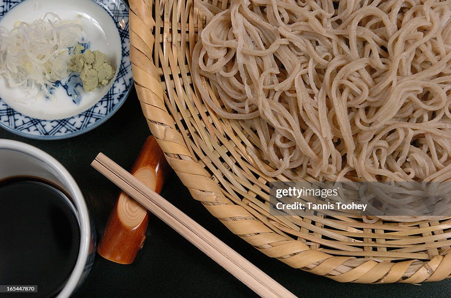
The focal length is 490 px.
The surface at 242,101 is how far from the camera? Use inches.
About 8.9 inches from the camera.
I need to know which is nearer the camera, the brown chopstick rest or the surface at 74,145.
The brown chopstick rest is nearer the lens.
What's the z-distance of the surface at 250,96 from the camera? Use inches.
8.6 inches from the camera.
What distance separates the green wasabi paste seen at 91,68 from the brown chopstick rest seen at 131,210? Use inches.
roughly 3.0 inches
Range to the green wasabi paste? Use inches.
Roughly 9.6 inches.
